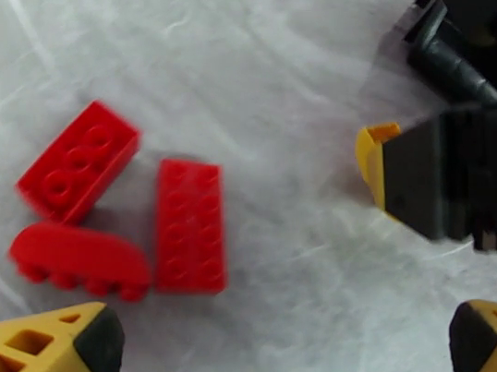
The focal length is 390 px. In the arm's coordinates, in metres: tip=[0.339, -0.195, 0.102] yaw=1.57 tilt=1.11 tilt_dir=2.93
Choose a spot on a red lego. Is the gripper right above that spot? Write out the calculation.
Red lego: at (62, 186)
Going straight down, the gripper lands at: (210, 342)
Offset right in the picture: about -0.082 m
Offset up in the picture: about 0.057 m
Picture right, in the arm's axes = (cos(yaw), sin(yaw)) = (cos(1.57), sin(1.57)) = (0.001, 1.000)
Picture up, in the arm's axes = (-sin(yaw), cos(yaw)) = (-1.000, 0.001)
Move = offset right * picture right + offset up * picture up = -0.082 * (0.001, 1.000) + 0.057 * (-1.000, 0.001) = (-0.057, -0.082) m
New position = tip + move = (0.339, -0.195) + (-0.057, -0.082) = (0.282, -0.277) m
Distance to move = sqrt((-0.057)^2 + (-0.082)^2) = 0.100 m
Lined up (within 0.02 m)? 0.100 >= 0.02, so no
